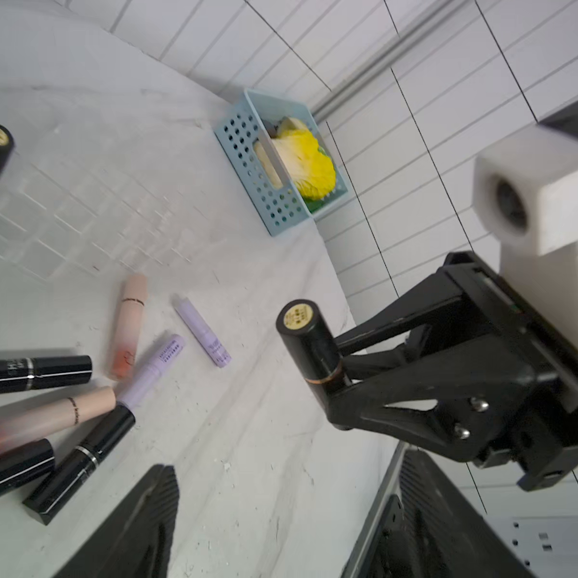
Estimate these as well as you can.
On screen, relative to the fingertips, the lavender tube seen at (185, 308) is higher.
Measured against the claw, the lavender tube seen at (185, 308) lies left.
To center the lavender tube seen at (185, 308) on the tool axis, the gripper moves 89 mm left and 81 mm down.
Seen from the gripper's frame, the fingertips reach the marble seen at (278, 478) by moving 9 mm right, 264 mm down and 182 mm forward.
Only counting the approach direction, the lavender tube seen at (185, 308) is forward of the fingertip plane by 234 mm.
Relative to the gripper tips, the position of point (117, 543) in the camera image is lower.
